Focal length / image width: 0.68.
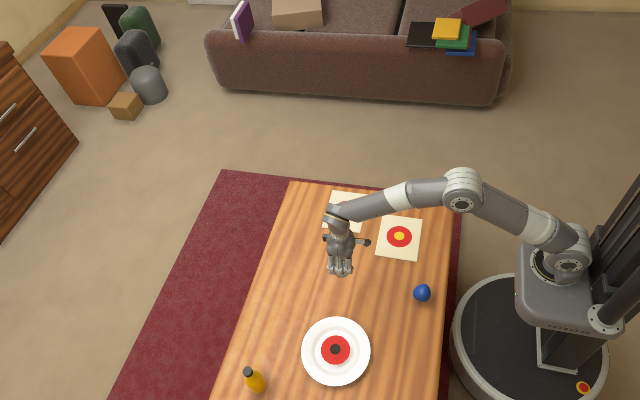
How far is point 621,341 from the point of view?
6.574ft

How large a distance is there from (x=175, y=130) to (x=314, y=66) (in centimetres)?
112.9

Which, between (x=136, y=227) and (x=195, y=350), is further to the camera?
(x=136, y=227)

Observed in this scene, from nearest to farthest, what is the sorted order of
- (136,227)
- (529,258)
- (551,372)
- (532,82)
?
(529,258)
(551,372)
(136,227)
(532,82)

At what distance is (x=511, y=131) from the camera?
9.394 ft

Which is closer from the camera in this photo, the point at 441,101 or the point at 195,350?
the point at 195,350

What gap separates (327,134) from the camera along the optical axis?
3044 mm

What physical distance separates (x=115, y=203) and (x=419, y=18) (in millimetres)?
2366

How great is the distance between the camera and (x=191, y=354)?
7.153ft

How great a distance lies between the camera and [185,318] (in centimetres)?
230.2

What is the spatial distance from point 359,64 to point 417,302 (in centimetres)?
176.0

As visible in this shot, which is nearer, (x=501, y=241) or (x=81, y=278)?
(x=501, y=241)

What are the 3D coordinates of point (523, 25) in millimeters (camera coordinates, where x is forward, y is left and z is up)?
(3546, -1636, 1403)

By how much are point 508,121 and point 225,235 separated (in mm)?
1973

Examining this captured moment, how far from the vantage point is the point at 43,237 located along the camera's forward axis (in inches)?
109.30

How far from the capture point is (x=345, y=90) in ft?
10.231

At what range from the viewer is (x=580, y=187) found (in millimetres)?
2537

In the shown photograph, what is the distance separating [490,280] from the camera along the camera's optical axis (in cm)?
197.9

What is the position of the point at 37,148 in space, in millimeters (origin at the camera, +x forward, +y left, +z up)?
(2923, 1872, 341)

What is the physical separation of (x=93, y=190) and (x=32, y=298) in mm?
787

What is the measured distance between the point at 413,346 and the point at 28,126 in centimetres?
272.4

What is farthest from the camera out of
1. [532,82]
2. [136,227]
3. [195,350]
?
[532,82]

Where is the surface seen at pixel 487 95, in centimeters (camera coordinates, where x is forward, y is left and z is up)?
(286.9, -108.9, 68.0)
